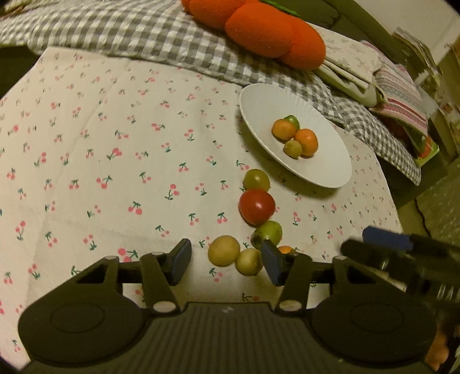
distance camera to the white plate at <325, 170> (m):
0.308
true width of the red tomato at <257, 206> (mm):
37
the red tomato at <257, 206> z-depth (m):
0.211
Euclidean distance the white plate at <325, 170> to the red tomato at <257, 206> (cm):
16.4
